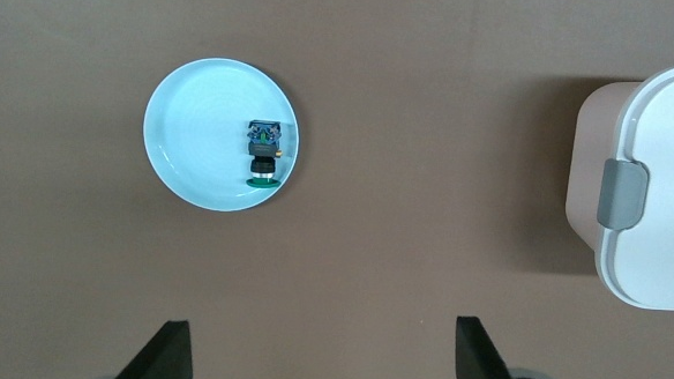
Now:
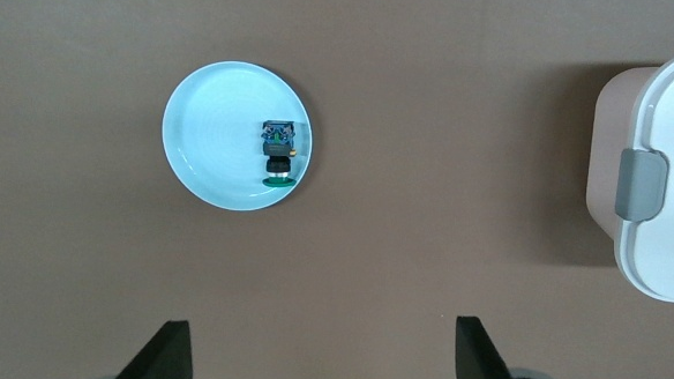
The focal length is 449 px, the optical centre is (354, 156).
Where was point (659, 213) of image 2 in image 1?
[639, 222]
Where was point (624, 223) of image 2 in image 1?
[606, 231]
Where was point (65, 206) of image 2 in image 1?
[35, 202]
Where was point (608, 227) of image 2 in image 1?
[588, 235]
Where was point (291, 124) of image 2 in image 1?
[278, 124]
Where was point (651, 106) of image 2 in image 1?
[634, 120]
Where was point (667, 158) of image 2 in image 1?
[648, 170]
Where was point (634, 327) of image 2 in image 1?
[606, 334]
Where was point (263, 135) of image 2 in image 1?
[249, 135]
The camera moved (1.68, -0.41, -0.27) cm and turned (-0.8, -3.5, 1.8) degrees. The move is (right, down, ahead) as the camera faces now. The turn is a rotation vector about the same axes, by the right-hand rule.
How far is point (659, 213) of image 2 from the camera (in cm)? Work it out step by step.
In image 1: (639, 222)
Lens distortion: small
With the camera's turn undone = (639, 222) rotated by (0.8, 3.5, -1.8) degrees = (680, 208)
Parallax in x = 680 - 659 = 21 px
Pixels from centre = 680 - 354 = 326 px
Depth = (focal length * move right - pixels from centre * move ahead) / parallax = (449 * 1.68 - 326 * (-0.27)) / 21 = (754.32 - (-88.02)) / 21 = 842.34 / 21 = 40.1 cm
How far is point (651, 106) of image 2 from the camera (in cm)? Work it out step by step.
In image 1: (634, 120)
Lens distortion: small
With the camera's turn undone = (634, 120) rotated by (0.8, 3.5, -1.8) degrees = (673, 102)
Parallax in x = 673 - 651 = 22 px
Pixels from centre = 673 - 354 = 319 px
Depth = (focal length * move right - pixels from centre * move ahead) / parallax = (449 * 1.68 - 319 * (-0.27)) / 22 = (754.32 - (-86.13)) / 22 = 840.45 / 22 = 38.2 cm
